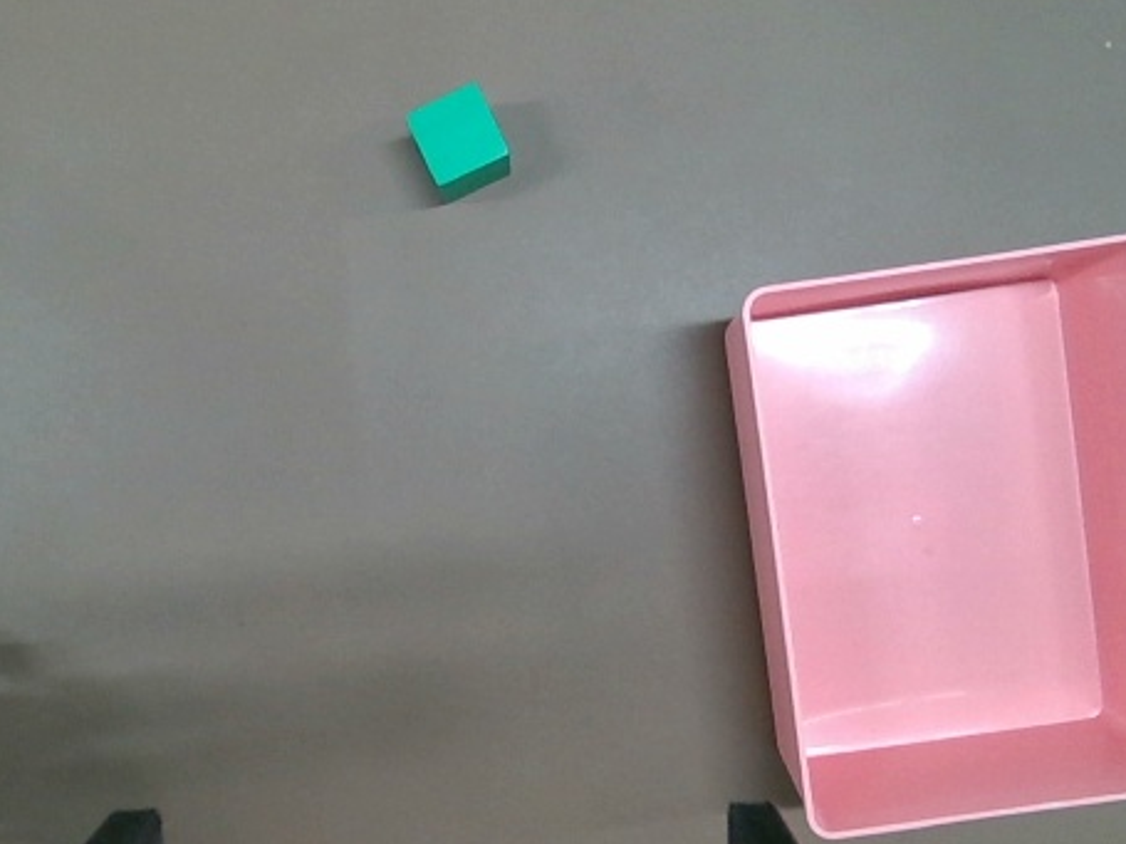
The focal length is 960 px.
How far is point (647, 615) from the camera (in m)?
0.646
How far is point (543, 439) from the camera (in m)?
0.640
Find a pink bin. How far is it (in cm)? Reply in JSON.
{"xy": [963, 429], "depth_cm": 63.3}
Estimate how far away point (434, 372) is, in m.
0.639
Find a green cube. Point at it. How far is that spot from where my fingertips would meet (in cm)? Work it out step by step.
Where the fingertips would meet: at (447, 820), depth ≈ 16.4 cm
Green cube: at (459, 134), depth ≈ 58.1 cm
Ahead = object depth − fingertip depth = 58.1 − 16.4 = 41.7 cm
Right of the fingertips ≈ -2.1 cm
Down from the fingertips ≈ -26.5 cm
Distance = √(ahead² + right² + down²) = √(41.7² + (-2.1)² + (-26.5)²) = 49.5 cm
